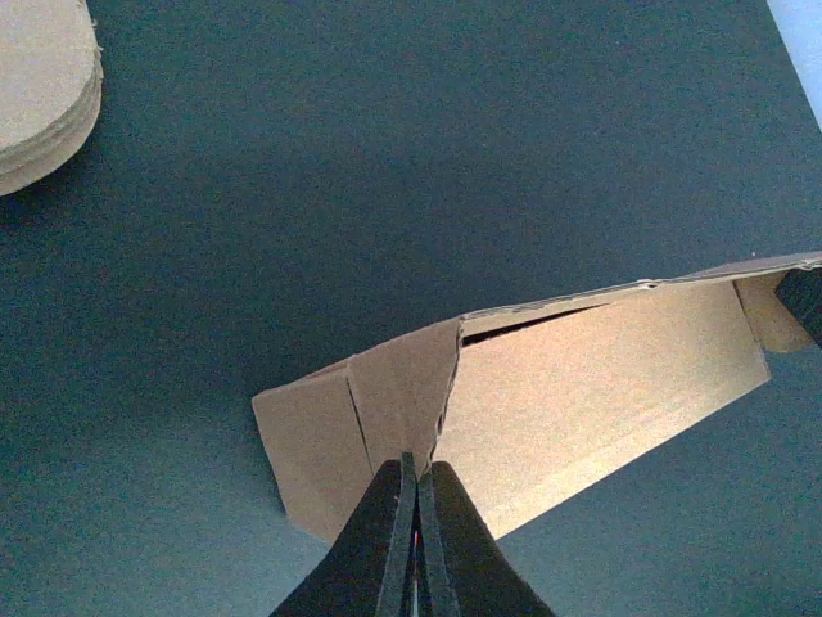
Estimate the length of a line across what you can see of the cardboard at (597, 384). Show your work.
Real span ≈ 20.1 cm
Edge pixels: (281, 494), (792, 318)
Apparent span = √((792 − 281)² + (494 − 318)²) = 540 px
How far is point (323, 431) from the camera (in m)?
0.144
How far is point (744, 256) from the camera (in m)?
0.393
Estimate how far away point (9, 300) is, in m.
0.168
